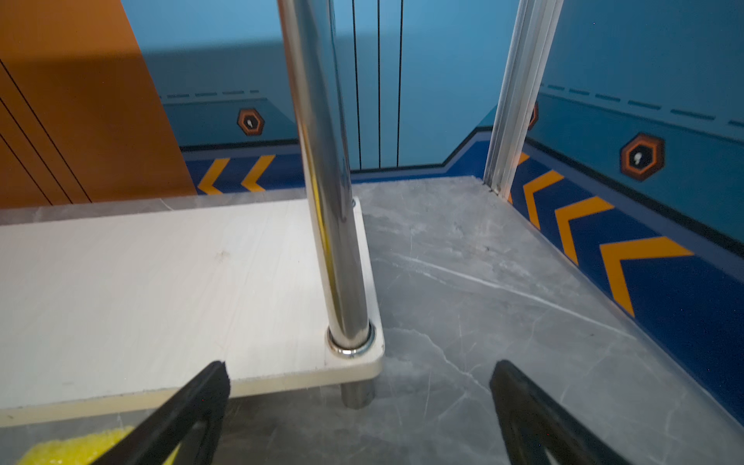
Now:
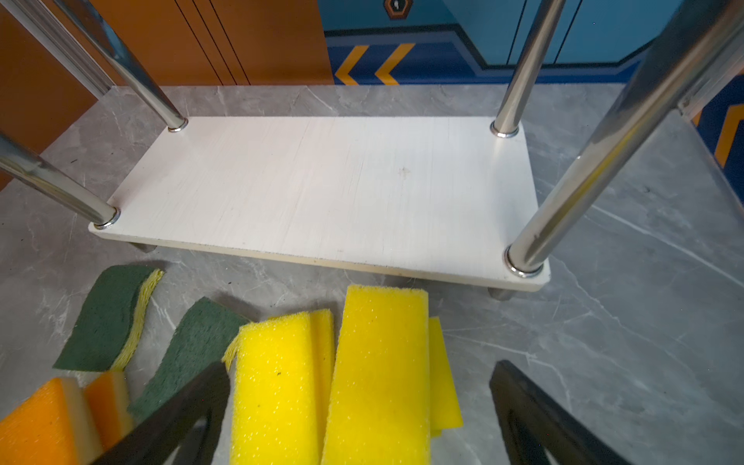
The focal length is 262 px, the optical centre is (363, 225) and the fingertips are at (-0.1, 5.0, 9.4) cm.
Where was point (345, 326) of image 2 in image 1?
out of view
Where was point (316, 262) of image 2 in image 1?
[13, 417]
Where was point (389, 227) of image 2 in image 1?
[175, 326]
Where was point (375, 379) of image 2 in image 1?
out of view
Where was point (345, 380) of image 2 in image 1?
out of view
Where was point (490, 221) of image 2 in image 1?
[316, 296]
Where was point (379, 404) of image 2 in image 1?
out of view
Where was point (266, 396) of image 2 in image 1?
out of view
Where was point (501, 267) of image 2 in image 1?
[322, 350]
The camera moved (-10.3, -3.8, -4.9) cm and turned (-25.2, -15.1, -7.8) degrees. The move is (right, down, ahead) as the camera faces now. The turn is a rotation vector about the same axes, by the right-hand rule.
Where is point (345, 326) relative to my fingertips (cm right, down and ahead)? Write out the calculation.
Match in image 1: out of view, so can't triangulate
Depth ≈ 20.2 cm
Right of the camera ≈ -1.4 cm
Down from the camera ≈ 7.4 cm
From the fingertips = (right, down, depth) - fingertips = (-1.4, 7.4, 20.2) - (-0.1, 5.0, 9.4) = (-1.3, 2.4, 10.8) cm
Between the fingers? no
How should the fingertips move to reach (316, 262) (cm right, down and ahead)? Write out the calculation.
Match in image 1: (13, 417)
Lens distortion: small
With the camera's turn undone = (13, 417) rotated by (25.2, 15.1, 7.8) degrees = (178, 226)
Disparity in x = 178 - 316 = -138 px
Pixels from centre = 178 - 363 = -185 px
Depth = (focal length * move right - pixels from centre * move ahead) / disparity = (262 * (-10.3) - (-185) * (-4.9)) / (-138) = (-2698.6 - 906.5) / (-138) = -3605.1 / (-138) = 26.1 cm
Right of the camera ≈ -4.8 cm
Down from the camera ≈ 3.5 cm
From the fingertips = (right, down, depth) - fingertips = (-4.8, 3.5, 26.1) - (-0.1, 5.0, 9.4) = (-4.7, -1.5, 16.7) cm
Between the fingers? no
